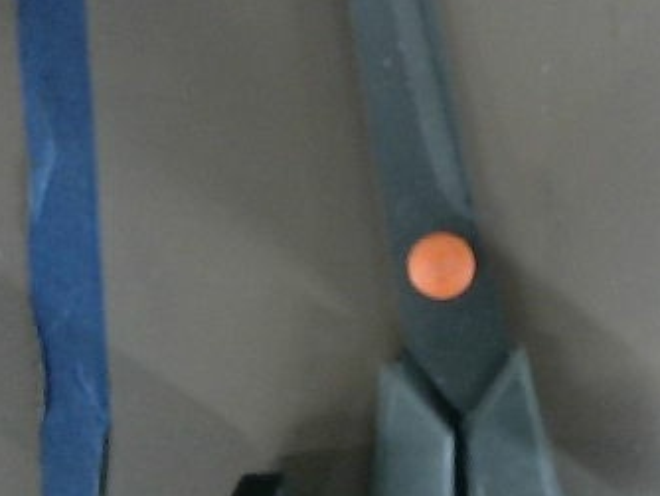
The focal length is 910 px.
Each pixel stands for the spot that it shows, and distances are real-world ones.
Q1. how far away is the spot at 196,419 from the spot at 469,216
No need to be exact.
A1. Roughly 2 inches

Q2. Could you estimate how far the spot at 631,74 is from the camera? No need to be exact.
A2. Roughly 5 inches

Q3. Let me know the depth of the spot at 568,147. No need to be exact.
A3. Roughly 6 inches

